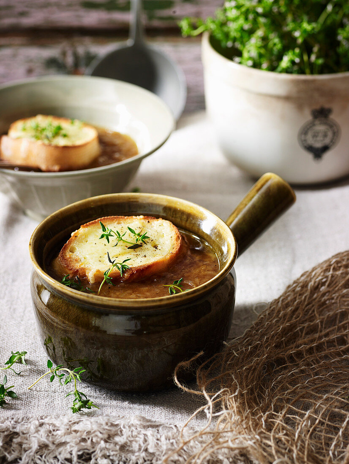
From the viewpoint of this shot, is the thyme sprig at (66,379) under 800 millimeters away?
Yes.
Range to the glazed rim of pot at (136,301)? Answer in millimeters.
405 millimeters.
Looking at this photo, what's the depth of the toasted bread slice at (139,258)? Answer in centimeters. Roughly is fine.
46 centimeters.
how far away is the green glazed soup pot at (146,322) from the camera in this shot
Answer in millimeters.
414 millimeters.
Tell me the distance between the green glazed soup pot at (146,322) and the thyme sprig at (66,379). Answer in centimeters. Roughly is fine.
8 centimeters.
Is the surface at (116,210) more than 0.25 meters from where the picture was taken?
Yes.
